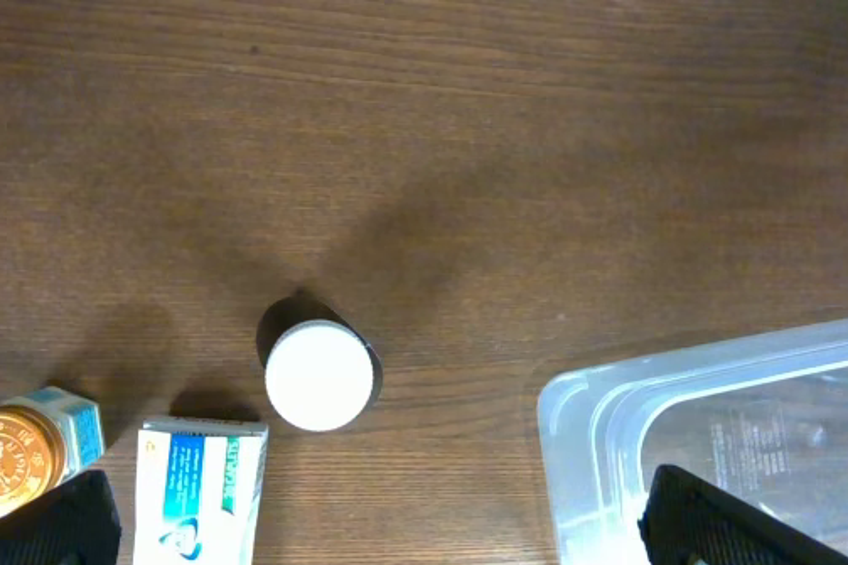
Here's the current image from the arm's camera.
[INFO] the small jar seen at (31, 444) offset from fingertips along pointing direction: 8.4 cm
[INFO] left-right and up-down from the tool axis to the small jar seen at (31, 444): left by 12.9 cm and down by 6.0 cm
